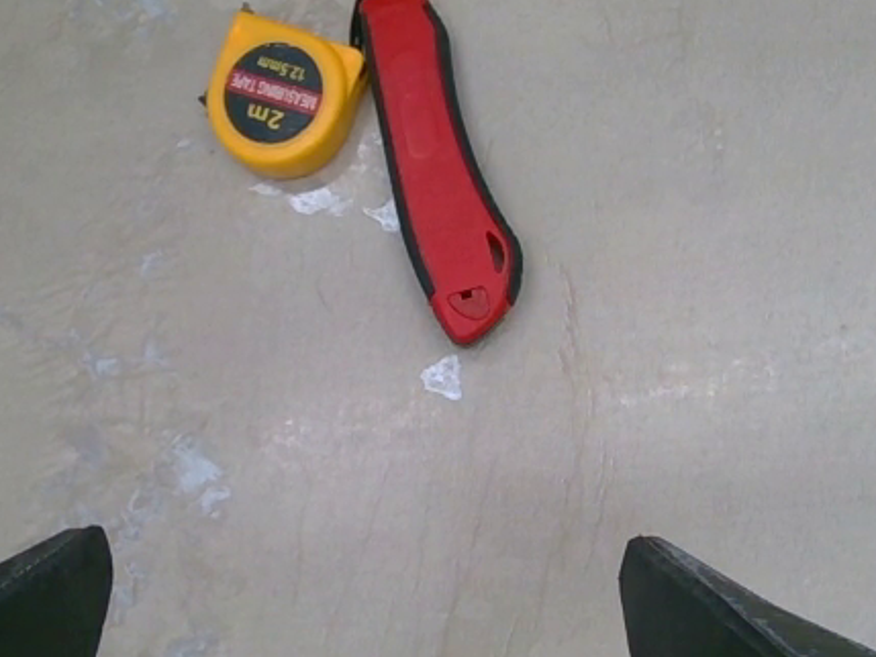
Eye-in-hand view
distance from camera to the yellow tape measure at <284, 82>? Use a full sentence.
Relative to the camera, the yellow tape measure at <284, 82> sits at a depth of 341 mm.

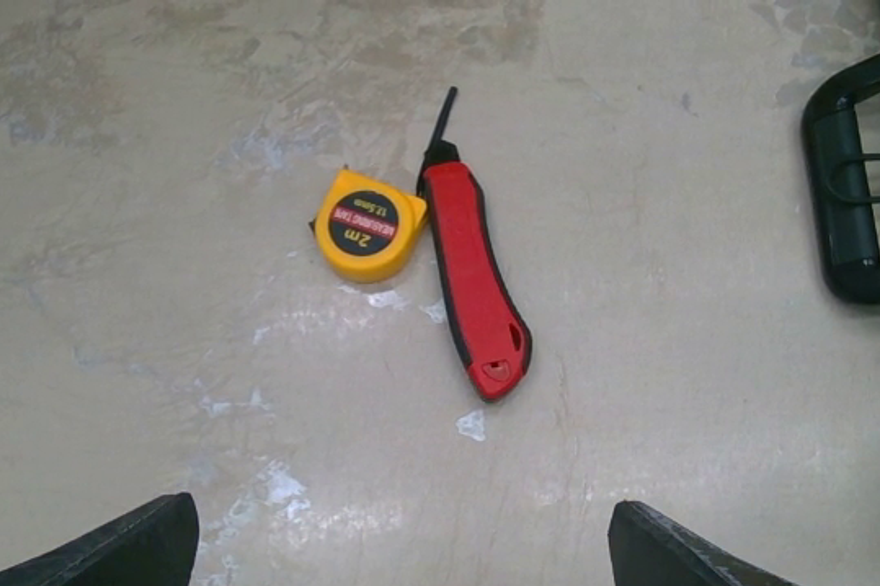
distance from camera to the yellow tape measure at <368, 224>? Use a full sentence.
Relative to the camera, the yellow tape measure at <368, 224> sits at a depth of 397 mm.

